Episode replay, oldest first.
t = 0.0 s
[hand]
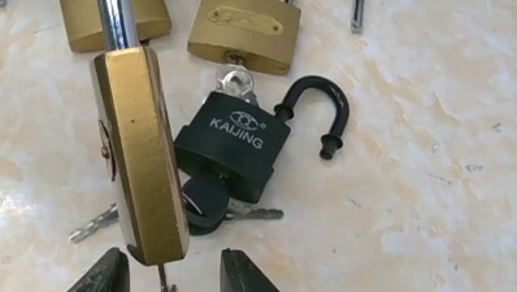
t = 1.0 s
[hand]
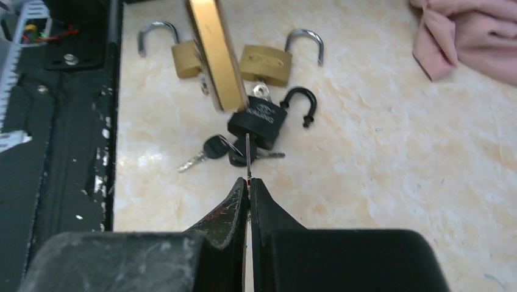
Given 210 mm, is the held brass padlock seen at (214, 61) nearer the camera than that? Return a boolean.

true

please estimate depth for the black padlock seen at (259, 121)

289 mm

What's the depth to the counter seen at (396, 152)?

313 mm

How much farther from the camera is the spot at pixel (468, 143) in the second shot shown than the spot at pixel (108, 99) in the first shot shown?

214 mm

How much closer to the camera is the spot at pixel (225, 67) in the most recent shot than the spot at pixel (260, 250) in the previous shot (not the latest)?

213 mm

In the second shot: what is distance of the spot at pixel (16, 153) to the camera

276 mm

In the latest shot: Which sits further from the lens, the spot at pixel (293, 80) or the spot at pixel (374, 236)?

the spot at pixel (293, 80)

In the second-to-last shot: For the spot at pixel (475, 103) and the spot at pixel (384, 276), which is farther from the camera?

the spot at pixel (475, 103)

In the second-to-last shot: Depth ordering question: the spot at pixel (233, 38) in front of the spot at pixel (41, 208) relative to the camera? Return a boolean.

false

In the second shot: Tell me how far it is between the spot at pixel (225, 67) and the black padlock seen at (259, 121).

193 mm

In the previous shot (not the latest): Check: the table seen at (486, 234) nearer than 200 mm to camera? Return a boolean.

false

